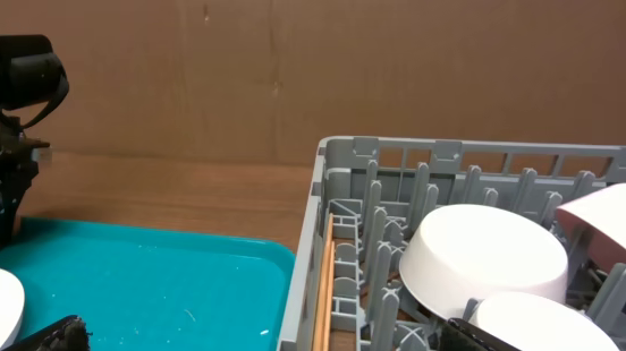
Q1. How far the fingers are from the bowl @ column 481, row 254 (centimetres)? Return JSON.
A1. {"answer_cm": 22.2}

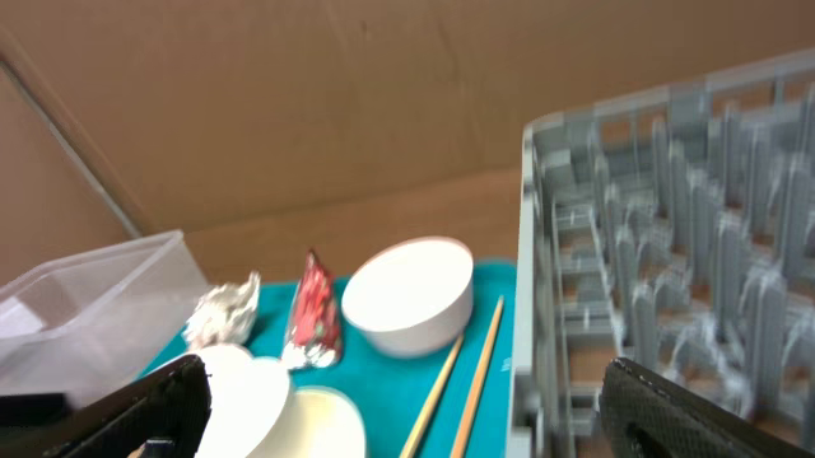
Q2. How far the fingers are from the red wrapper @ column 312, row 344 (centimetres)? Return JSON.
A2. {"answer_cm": 28.5}

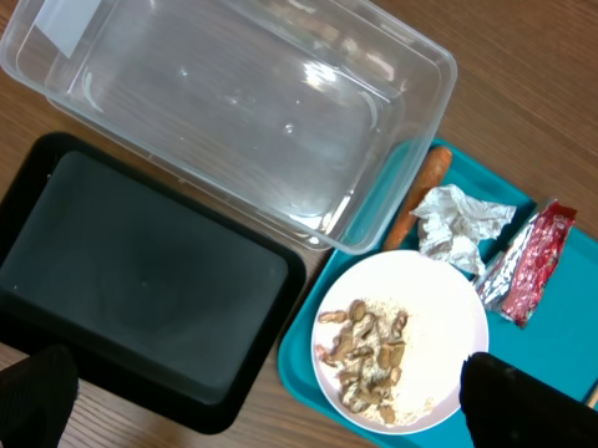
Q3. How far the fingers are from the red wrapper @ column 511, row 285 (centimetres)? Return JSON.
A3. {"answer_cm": 39.6}

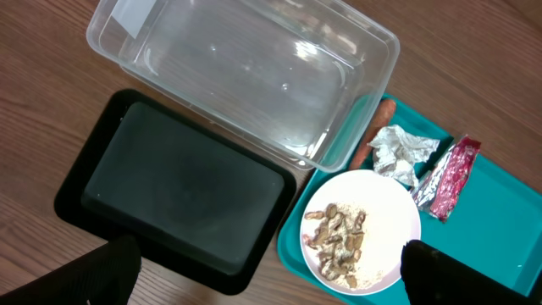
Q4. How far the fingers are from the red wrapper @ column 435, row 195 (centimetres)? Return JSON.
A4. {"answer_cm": 39.7}

